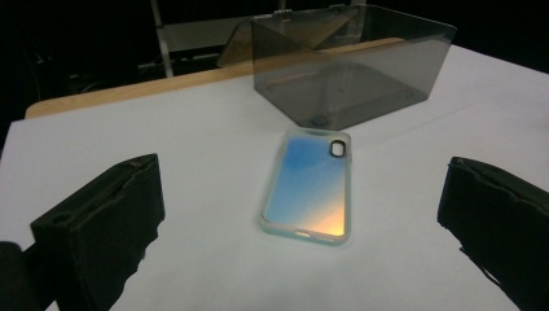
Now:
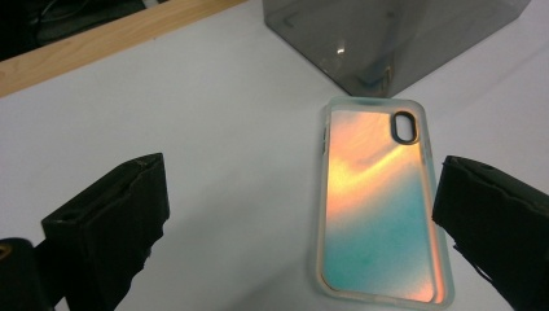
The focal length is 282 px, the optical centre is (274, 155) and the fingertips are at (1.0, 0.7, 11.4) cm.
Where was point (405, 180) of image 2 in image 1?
[332, 176]
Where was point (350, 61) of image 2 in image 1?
[308, 111]
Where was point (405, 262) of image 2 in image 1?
[322, 214]
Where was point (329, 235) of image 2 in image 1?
[273, 195]
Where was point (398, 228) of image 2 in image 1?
[321, 197]
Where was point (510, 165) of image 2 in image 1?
[408, 174]
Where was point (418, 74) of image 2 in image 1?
[351, 120]
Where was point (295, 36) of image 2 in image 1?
[274, 97]
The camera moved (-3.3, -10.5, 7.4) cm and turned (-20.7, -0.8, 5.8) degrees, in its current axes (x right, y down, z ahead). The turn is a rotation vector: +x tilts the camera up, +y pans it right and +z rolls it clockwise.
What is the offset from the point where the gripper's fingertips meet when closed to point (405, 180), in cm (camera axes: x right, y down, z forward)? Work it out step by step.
Match in image 1: (332, 176)
Lens distortion: small
Corrected for the turn = (332, 176) rotated by (20.7, 0.8, -5.8) degrees = (335, 65)
Shift in y = 65 - 180 = -115 px
Pixels from centre = 65 - 155 = -90 px
Depth = (focal length * move down - pixels from centre * move ahead) / shift = (282 * (-10.5) - (-90) * 7.4) / (-115) = (-2961 - (-666)) / (-115) = -2295 / (-115) = 20.0 cm
Right of the camera = (x - centre x) * depth / focal length = (405 - 274) * 20.0 / 282 = 9.3 cm
Down from the camera = (y - centre y) * depth / focal length = (180 - 155) * 20.0 / 282 = 1.8 cm
From the fingertips = (right, down, depth) - fingertips = (9.3, 1.8, 20.0) - (1.0, 0.7, 11.4) = (8.3, 1.1, 8.6) cm
Between the fingers? no
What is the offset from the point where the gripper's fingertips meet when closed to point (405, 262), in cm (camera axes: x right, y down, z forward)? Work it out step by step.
Match in image 1: (322, 214)
Lens distortion: small
Corrected for the turn = (322, 214) rotated by (20.7, 0.8, -5.8) degrees = (326, 106)
Shift in y = 106 - 262 = -156 px
Pixels from centre = 106 - 155 = -49 px
Depth = (focal length * move down - pixels from centre * move ahead) / shift = (282 * (-10.5) - (-49) * 7.4) / (-156) = (-2961 - (-362.6)) / (-156) = -2598.4 / (-156) = 16.7 cm
Right of the camera = (x - centre x) * depth / focal length = (405 - 274) * 16.7 / 282 = 7.8 cm
Down from the camera = (y - centre y) * depth / focal length = (262 - 155) * 16.7 / 282 = 6.3 cm
From the fingertips = (right, down, depth) - fingertips = (7.8, 6.3, 16.7) - (1.0, 0.7, 11.4) = (6.8, 5.6, 5.3) cm
Between the fingers? no
